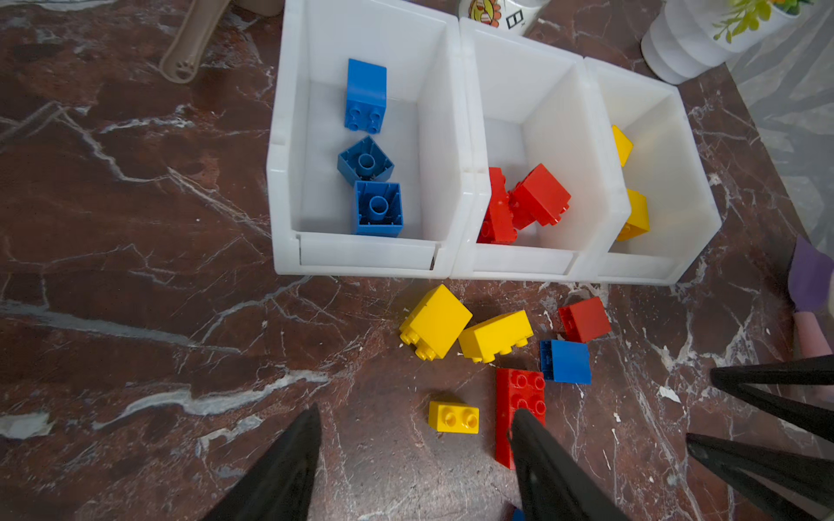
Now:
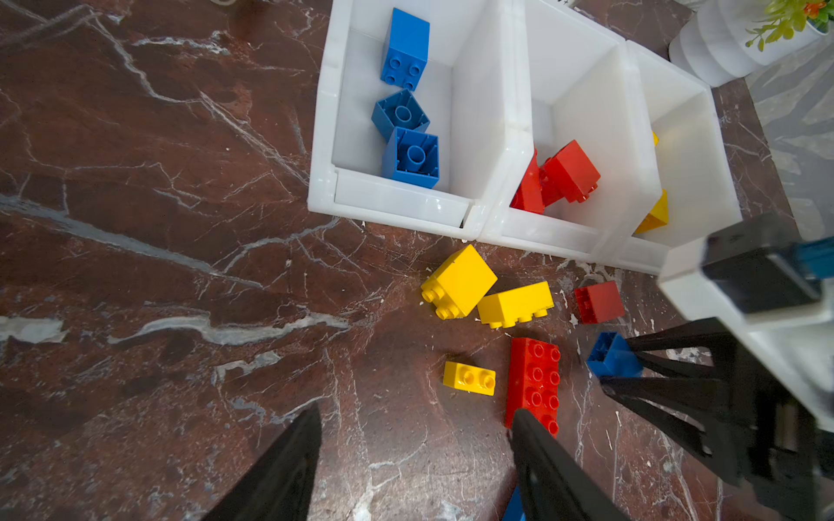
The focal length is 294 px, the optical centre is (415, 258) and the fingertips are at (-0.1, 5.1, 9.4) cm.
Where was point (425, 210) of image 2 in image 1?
[392, 258]
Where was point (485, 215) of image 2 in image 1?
[453, 255]
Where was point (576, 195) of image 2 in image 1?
[547, 219]
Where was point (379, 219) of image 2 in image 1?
[348, 272]
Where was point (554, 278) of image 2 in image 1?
[537, 300]
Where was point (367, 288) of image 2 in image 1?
[344, 337]
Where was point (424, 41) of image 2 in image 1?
[382, 86]
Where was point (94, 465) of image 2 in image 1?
out of view
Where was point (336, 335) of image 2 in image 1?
[316, 390]
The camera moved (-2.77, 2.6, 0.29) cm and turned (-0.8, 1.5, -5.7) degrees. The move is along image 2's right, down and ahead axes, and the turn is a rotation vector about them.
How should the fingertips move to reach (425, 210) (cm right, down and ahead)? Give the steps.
Match in image 1: (392, 258)
Lens distortion: small, but non-square pixels can throw off triangulation
Depth by eye: about 19.9 cm
Right of the camera: about 0.6 cm
Down from the camera: about -3.0 cm
Offset = (right, down, depth) - fingertips = (0.6, -3.0, 19.9) - (-0.1, 5.1, 9.4) = (0.7, -8.1, 10.5) cm
Between the fingers? no
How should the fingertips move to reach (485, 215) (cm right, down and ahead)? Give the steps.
Match in image 1: (453, 255)
Lens distortion: small
Corrected for the turn = (453, 255) rotated by (0.8, -1.5, 5.7) degrees = (446, 254)
Shift in x = 446 - 485 = -39 px
Pixels from centre = 446 - 415 = 31 px
Depth = (focal length * move right - pixels from centre * move ahead) / shift = (294 * (-2.77) - 31 * 0.29) / (-39) = (-814.38 - 8.99) / (-39) = -823.37 / (-39) = 21.1 cm
Right of the camera: about 5.0 cm
Down from the camera: about -2.9 cm
Offset = (right, down, depth) - fingertips = (5.0, -2.9, 21.1) - (-0.1, 5.1, 9.4) = (5.1, -8.0, 11.7) cm
Between the fingers? no
